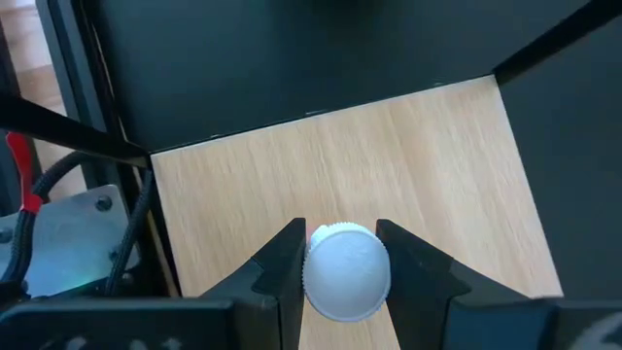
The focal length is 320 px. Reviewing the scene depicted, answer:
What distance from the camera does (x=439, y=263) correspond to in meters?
0.072

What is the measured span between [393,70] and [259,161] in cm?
12.1

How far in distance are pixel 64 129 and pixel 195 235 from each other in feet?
0.236

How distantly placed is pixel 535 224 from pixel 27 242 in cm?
26.5

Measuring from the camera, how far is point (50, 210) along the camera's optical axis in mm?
168

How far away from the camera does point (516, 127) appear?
0.224 m

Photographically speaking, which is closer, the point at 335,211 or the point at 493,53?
the point at 335,211

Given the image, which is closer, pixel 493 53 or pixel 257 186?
pixel 257 186

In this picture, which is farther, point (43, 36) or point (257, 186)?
point (43, 36)

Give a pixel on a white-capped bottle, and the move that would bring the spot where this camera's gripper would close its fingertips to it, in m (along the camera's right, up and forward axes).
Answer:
[347, 272], offset (-0.001, -0.007, -0.023)

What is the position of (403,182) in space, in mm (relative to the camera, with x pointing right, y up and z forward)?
(48, -2, 169)

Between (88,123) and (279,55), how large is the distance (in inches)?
4.94

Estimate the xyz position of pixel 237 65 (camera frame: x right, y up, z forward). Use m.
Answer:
(-0.052, 0.076, 0.214)

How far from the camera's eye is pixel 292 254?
78 millimetres

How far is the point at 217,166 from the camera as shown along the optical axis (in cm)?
16.4

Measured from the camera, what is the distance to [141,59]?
0.211 meters

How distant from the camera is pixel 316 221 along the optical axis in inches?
6.45

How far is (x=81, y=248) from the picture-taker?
0.168m
